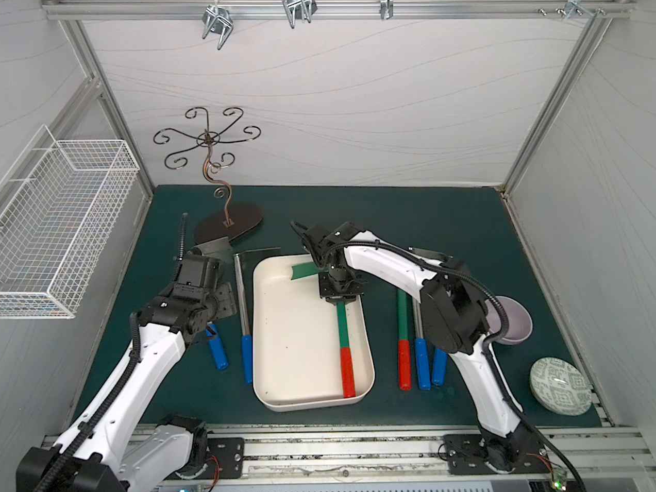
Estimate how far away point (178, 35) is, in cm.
88.0
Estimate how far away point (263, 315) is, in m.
0.950
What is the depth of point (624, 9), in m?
0.805
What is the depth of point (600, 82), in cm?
89.1
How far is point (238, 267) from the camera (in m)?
1.025
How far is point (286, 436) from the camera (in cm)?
78.7
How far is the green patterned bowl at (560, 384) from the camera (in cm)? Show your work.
Endpoints: (546, 406), (573, 363)
Physical size ≈ 11.0 cm
Size in the image = √((573 − 546)² + (406 − 363)²) = 51 px
Focal length ≈ 380 px
Distance = focal length × physical size / size in the image = 380 × 11.0 / 51 = 82.0 cm
